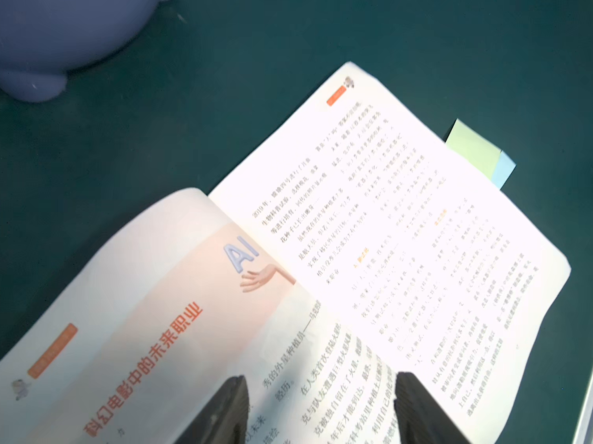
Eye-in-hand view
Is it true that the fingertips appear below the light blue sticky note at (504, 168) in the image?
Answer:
Yes.
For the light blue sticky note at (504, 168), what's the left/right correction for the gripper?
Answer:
That's 16.7 cm right.
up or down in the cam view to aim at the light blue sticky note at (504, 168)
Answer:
It has to go up to point at the light blue sticky note at (504, 168).
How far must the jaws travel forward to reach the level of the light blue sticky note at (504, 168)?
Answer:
It's 17.4 cm.
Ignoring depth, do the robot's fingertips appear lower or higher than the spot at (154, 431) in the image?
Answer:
In the image, the robot's fingertips appear higher than the spot at (154, 431).
